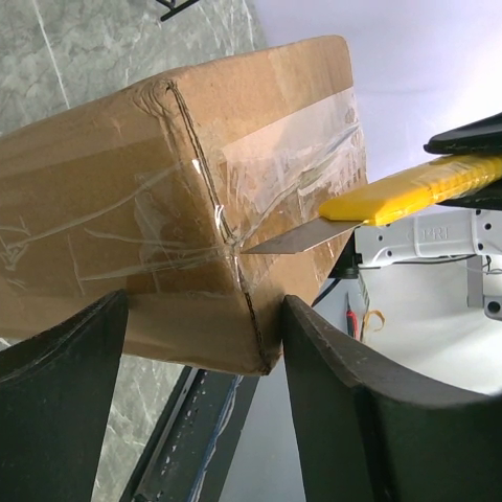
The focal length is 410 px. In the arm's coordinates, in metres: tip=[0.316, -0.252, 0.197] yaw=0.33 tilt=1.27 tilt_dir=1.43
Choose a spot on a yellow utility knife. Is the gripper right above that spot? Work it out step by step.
Yellow utility knife: pixel (393, 198)
Where the gripper would land: (200, 302)
Offset right in the picture: about 0.007 m
Offset up in the picture: about 0.032 m
Picture right, in the arm's axes = (cos(yaw), sin(yaw)) = (cos(0.33), sin(0.33)) = (0.946, 0.324)
Picture up, in the arm's axes = (-sin(yaw), cos(yaw)) = (-0.324, 0.946)
Move = offset right * picture right + offset up * picture up = 0.007 * (0.946, 0.324) + 0.032 * (-0.324, 0.946) = (-0.004, 0.033) m
Target = tip + move = (0.316, -0.252) + (-0.004, 0.033) = (0.312, -0.219) m
Length of the move = sqrt((-0.004)^2 + 0.033^2) = 0.033 m
Lined up (within 0.02 m)? 0.033 >= 0.02, so no
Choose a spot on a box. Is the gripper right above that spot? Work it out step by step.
Box: pixel (138, 190)
Where the gripper would land: (200, 302)
Offset right in the picture: about -0.037 m
Offset up in the picture: about 0.033 m
Picture right, in the arm's axes = (cos(yaw), sin(yaw)) = (cos(0.33), sin(0.33)) = (0.946, 0.324)
Picture up, in the arm's axes = (-sin(yaw), cos(yaw)) = (-0.324, 0.946)
Move = offset right * picture right + offset up * picture up = -0.037 * (0.946, 0.324) + 0.033 * (-0.324, 0.946) = (-0.046, 0.019) m
Target = tip + move = (0.316, -0.252) + (-0.046, 0.019) = (0.270, -0.233) m
Length of the move = sqrt((-0.046)^2 + 0.019^2) = 0.050 m
Lined up (within 0.02 m)? 0.050 >= 0.02, so no
